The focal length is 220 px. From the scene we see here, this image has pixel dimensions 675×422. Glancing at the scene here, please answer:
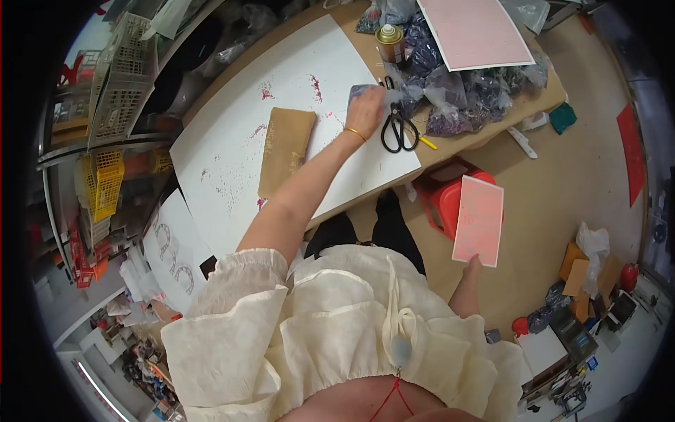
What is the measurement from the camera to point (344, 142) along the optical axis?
1.365ft

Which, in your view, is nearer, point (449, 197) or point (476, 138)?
point (476, 138)

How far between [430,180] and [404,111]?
2.082ft

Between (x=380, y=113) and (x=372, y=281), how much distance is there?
365 mm

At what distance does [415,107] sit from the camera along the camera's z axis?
1.642ft

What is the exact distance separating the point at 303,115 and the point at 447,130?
0.39 metres

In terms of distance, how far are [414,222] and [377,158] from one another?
0.84 m

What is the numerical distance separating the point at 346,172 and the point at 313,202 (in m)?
0.26

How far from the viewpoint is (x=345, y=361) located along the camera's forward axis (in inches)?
6.16

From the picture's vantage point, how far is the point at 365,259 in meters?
0.33

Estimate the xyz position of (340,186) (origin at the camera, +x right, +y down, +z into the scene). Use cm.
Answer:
(-4.2, -8.2, 60.9)

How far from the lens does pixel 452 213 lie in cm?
83.1

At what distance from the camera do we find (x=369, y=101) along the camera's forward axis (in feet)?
1.37

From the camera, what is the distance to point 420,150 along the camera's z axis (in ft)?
1.81

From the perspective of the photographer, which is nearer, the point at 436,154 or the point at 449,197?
the point at 436,154

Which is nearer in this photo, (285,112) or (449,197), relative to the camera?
(285,112)

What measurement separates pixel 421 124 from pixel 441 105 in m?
0.11

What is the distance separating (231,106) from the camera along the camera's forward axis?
1.929 feet

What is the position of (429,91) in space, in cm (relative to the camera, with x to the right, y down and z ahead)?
(16.9, -28.6, 41.7)

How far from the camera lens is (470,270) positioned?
606 millimetres

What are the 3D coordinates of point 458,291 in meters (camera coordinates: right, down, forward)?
(0.290, 0.215, 0.531)
